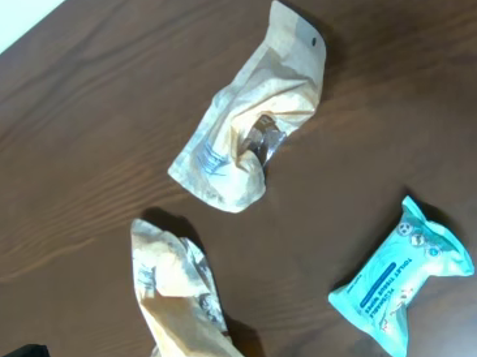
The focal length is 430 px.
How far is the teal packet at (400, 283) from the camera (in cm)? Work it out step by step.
Actual size: about 11.0 cm
Edge pixels: (363, 329), (445, 228)
Apparent size = sqrt((445 - 363)^2 + (329 - 228)^2) = 130 px
Depth = focal length * actual size / apparent size = 430 * 11.0 / 130 = 36.4 cm
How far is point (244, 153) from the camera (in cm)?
42.4
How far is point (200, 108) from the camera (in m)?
0.50
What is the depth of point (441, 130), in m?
0.38
